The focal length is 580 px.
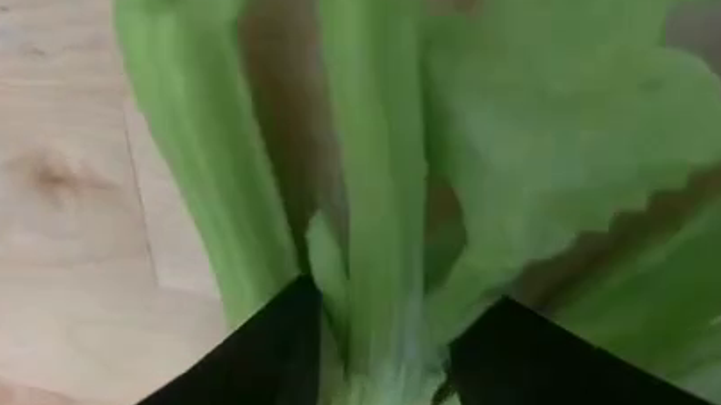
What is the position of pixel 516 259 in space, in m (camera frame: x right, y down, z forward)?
(0.027, 0.010, 0.104)

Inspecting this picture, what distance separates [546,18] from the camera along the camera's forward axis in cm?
8.8

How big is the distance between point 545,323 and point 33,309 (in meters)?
0.131

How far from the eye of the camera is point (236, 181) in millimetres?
107

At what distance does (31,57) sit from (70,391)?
0.332 ft

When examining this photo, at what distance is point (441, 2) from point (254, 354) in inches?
2.37

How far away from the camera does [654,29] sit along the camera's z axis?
3.43 inches

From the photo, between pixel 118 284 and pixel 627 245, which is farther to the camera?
pixel 118 284

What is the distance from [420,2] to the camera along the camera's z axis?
0.298ft

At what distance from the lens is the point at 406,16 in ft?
0.298

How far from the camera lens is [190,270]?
127mm

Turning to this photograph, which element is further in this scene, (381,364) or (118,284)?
(118,284)

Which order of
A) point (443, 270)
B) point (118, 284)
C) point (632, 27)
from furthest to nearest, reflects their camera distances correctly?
point (118, 284) → point (443, 270) → point (632, 27)

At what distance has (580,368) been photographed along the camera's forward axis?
0.070m

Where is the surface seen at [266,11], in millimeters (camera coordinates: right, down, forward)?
(-16, -33, 98)

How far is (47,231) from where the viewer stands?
0.434 ft

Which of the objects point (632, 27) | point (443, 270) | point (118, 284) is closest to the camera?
point (632, 27)

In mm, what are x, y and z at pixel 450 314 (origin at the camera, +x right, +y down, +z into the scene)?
(15, 19, 101)

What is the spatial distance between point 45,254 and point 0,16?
5.8cm

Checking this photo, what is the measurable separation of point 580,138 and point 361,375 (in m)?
0.058

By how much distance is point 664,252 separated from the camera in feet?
0.328
